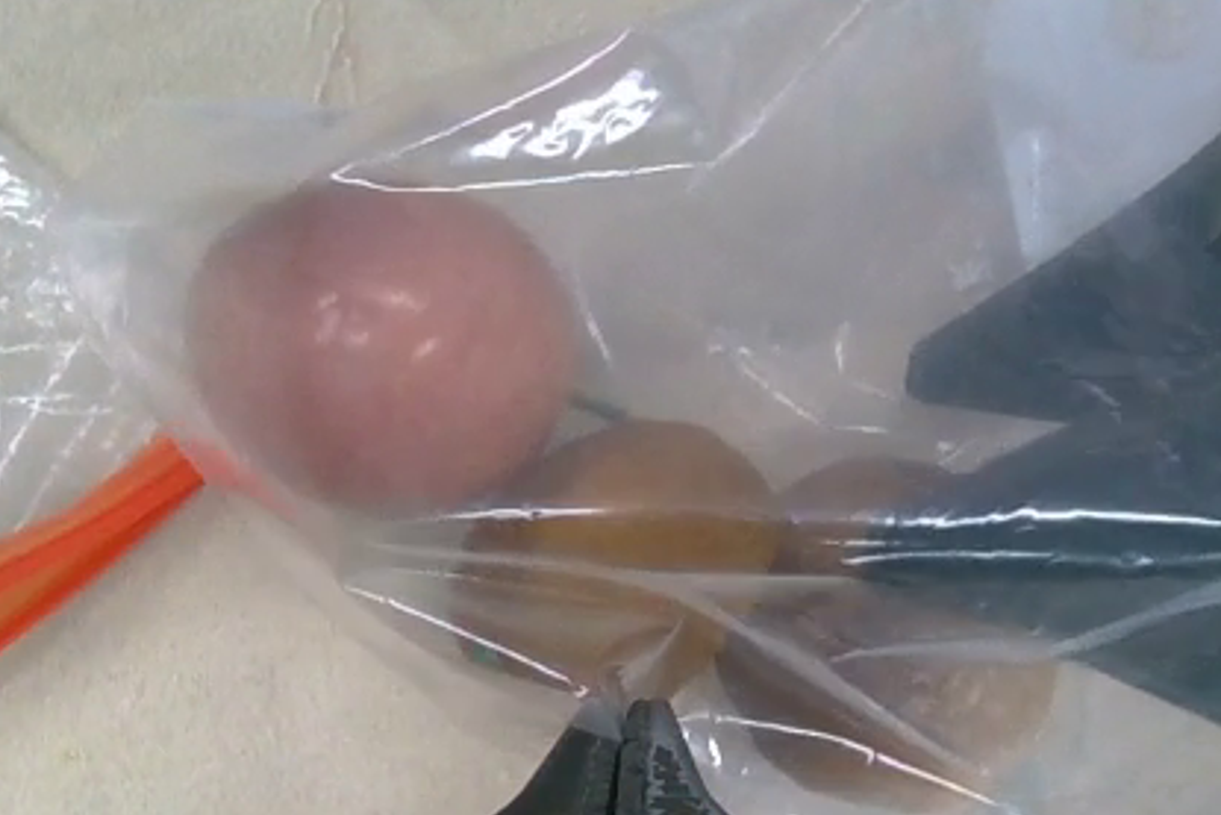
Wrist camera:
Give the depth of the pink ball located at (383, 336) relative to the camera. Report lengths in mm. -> I'd estimate 203 millimetres.
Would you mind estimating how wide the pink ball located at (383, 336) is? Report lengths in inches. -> Somewhere near 2.8 inches.
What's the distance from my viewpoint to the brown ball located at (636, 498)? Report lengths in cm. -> Estimated at 21.8 centimetres.
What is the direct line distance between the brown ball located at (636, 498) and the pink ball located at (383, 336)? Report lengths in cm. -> My estimate is 5.5 centimetres.
